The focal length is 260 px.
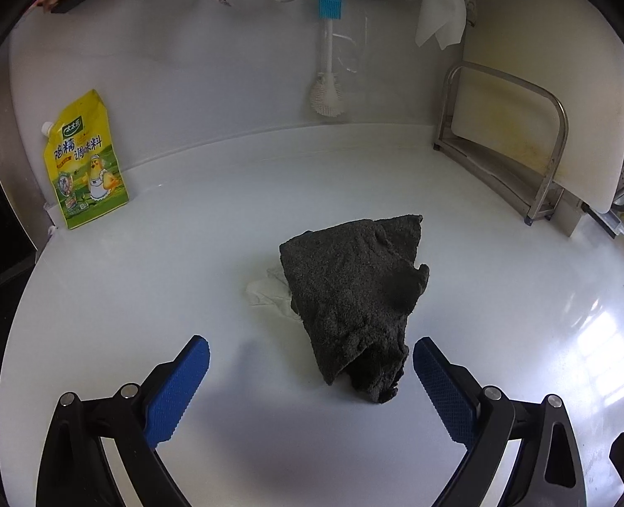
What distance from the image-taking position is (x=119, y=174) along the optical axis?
25.6cm

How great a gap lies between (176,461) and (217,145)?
0.335 metres

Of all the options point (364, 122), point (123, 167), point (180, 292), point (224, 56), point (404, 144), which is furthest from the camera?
point (404, 144)

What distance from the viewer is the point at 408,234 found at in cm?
14.6

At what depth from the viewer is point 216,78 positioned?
0.804 feet

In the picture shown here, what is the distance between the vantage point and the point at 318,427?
11.0 cm

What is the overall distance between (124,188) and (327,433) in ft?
1.173

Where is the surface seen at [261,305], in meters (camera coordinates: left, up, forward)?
(0.034, -0.035, 0.167)

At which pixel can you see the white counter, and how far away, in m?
[146, 280], 0.184 m

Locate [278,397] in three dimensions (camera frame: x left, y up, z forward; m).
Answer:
(0.018, -0.078, 0.122)

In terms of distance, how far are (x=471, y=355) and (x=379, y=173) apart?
9.43 inches

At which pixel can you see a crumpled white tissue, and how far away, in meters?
[266,290], 0.170 meters

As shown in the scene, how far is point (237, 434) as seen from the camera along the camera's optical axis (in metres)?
0.106

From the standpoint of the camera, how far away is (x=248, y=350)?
143 millimetres

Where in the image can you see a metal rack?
(555, 153)

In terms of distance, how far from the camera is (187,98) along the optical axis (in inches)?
9.79

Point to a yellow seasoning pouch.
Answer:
[85, 163]

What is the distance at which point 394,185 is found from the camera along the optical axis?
0.280 metres

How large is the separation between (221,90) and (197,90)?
3.1cm

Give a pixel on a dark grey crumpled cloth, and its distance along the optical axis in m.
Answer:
(353, 296), 0.128 m

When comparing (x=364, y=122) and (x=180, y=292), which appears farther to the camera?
(x=364, y=122)

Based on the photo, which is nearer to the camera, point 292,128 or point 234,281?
point 234,281
